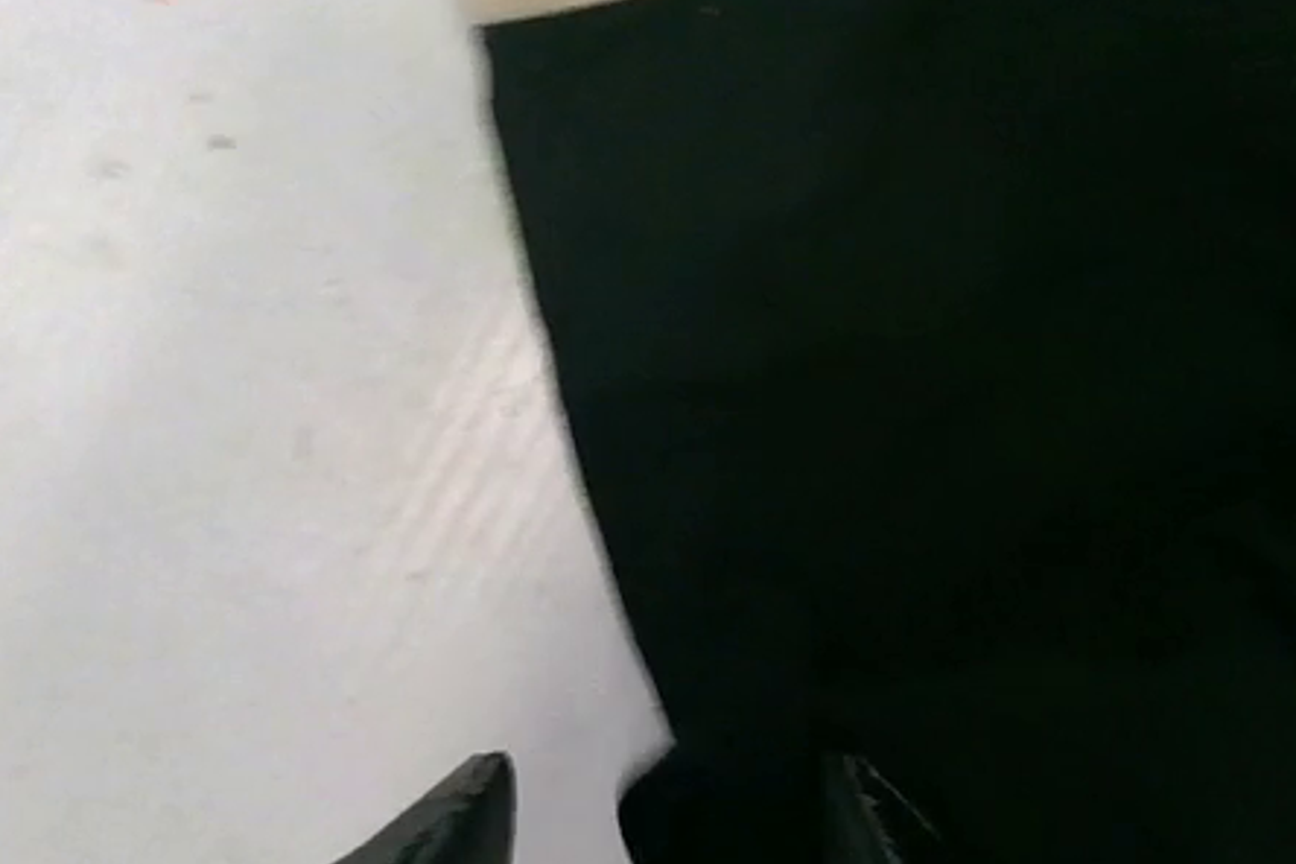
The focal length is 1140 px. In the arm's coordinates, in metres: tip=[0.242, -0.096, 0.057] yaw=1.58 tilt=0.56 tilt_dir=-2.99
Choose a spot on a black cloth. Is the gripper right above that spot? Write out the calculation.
Black cloth: at (1096, 281)
Where the gripper would land: (694, 686)
Offset right in the image ≈ 0.055 m
Offset up in the image ≈ 0.061 m
Image right, in the arm's axes = (cos(yaw), sin(yaw)) = (cos(1.58), sin(1.58)) = (-0.009, 1.000)
Image up, in the arm's axes = (-sin(yaw), cos(yaw)) = (-1.000, -0.009)
Move = offset right × image right + offset up × image up = 0.055 × (-0.009, 1.000) + 0.061 × (-1.000, -0.009) = (-0.061, 0.054) m
New position = tip + move = (0.242, -0.096) + (-0.061, 0.054) = (0.181, -0.042) m
Distance to move = √((-0.061)² + 0.054²) = 0.081 m
Lined up (within 0.02 m)? 0.081 ≥ 0.02, so no
